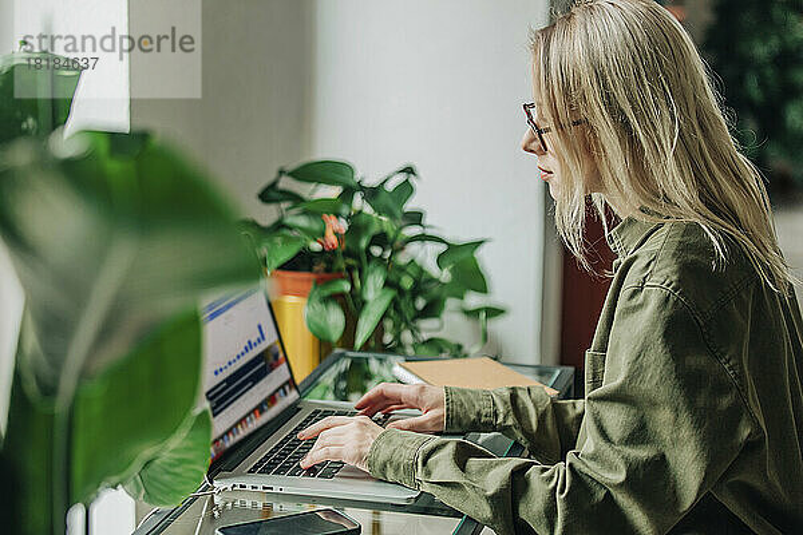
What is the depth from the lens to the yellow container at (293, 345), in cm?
224.0
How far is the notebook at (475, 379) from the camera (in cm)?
174.8
